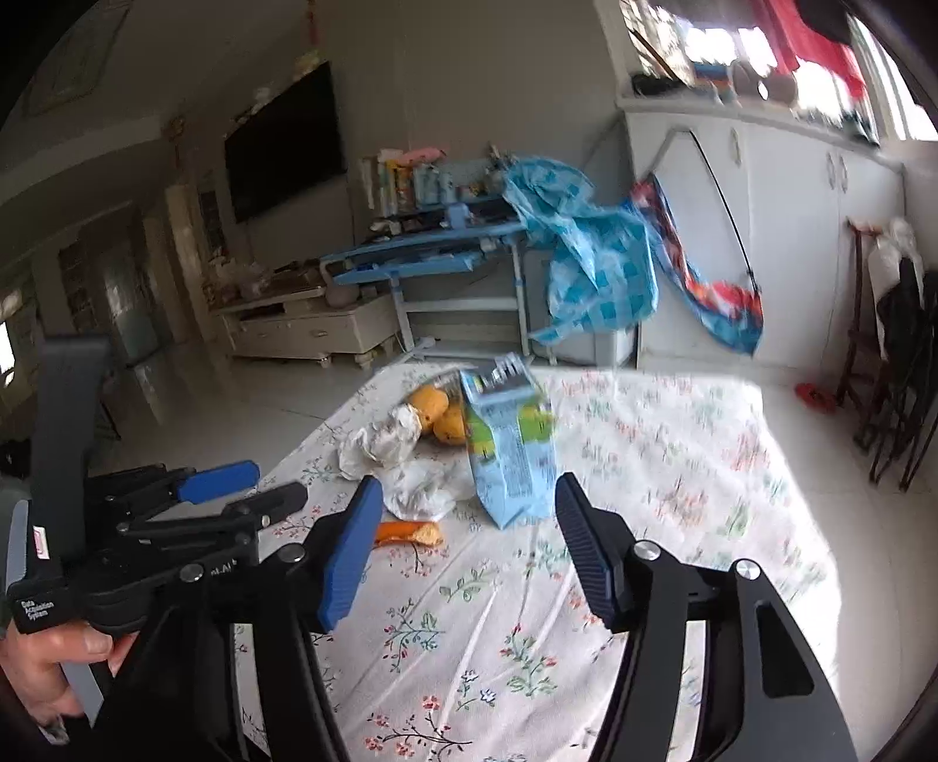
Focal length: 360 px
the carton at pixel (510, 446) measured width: 6.0 cm
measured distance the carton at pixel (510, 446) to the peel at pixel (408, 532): 10.7 cm
